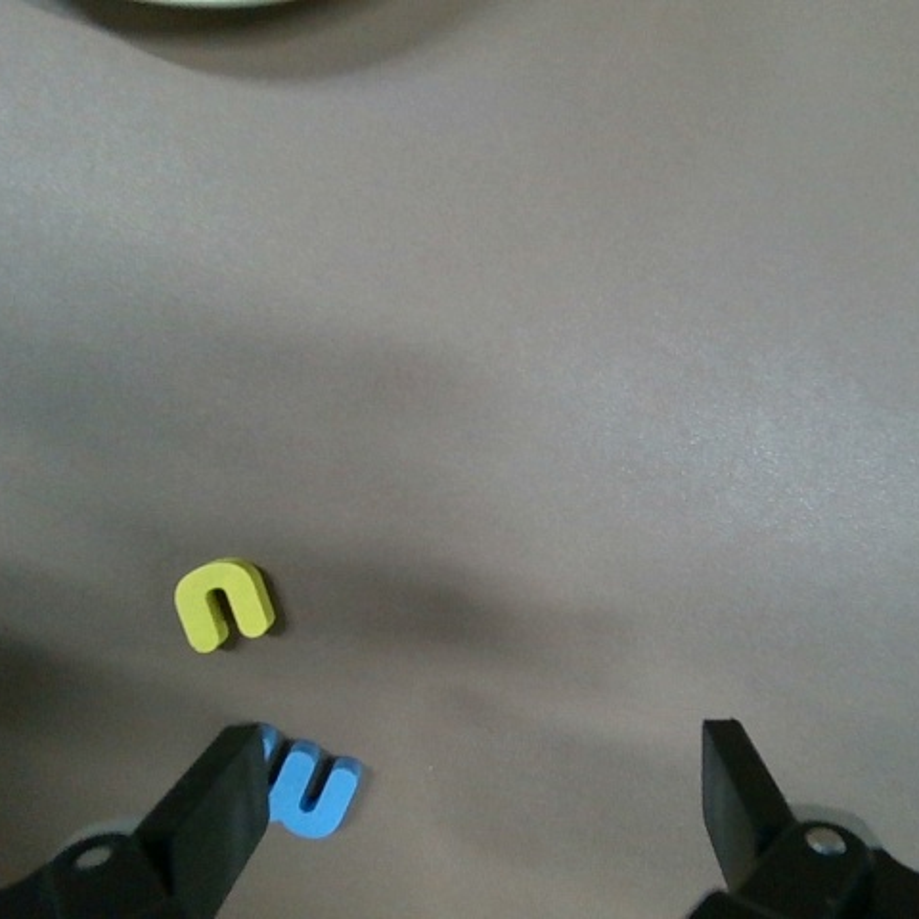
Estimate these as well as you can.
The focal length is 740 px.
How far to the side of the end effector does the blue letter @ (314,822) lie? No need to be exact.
Just about 0.05 m left.

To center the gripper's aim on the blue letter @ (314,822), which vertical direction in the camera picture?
The answer is down.

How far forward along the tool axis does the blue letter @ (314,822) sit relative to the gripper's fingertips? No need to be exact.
0.05 m more.

